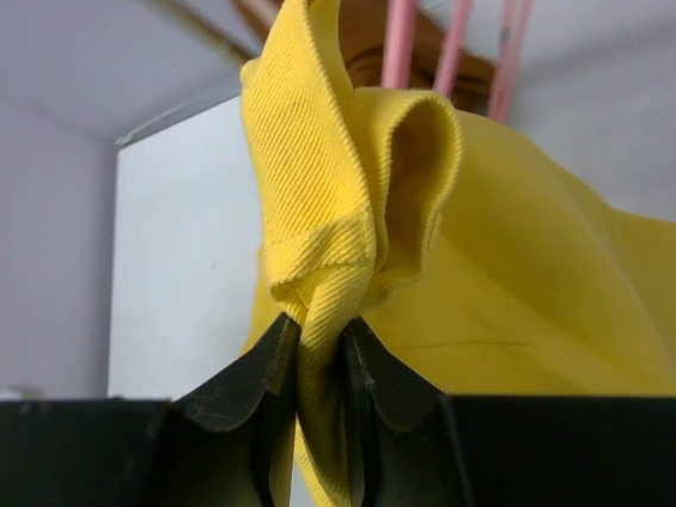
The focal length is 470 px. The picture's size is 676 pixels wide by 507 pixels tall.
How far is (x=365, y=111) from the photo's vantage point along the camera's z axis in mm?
126

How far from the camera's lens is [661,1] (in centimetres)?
47.9

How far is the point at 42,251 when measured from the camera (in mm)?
846

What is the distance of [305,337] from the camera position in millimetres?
123

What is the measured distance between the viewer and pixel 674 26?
46.8 centimetres

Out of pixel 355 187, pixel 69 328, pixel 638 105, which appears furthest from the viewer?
pixel 69 328

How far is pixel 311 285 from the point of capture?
0.405ft

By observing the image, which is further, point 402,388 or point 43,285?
point 43,285

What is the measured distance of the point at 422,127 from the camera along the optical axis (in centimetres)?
13.3

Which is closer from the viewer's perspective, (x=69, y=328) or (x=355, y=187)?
(x=355, y=187)

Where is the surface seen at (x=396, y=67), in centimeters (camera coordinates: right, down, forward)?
(3.9, -12.4, 31.6)

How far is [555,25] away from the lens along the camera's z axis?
0.530 meters

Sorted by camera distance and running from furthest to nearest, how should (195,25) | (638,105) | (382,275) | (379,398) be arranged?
1. (638,105)
2. (195,25)
3. (382,275)
4. (379,398)

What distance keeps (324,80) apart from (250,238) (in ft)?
2.047

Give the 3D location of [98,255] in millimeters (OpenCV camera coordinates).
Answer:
(-488, 4, 940)

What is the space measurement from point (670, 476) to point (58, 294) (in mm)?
993

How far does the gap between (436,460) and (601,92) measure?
55.6cm

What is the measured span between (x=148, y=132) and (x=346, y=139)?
921mm

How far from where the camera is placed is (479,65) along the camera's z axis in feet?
1.717

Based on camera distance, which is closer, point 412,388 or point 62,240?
point 412,388

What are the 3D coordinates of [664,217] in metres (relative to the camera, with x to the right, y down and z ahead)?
(0.303, -0.034, 0.445)

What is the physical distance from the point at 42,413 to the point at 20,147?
1.013 metres

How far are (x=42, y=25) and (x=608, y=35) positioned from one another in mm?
708
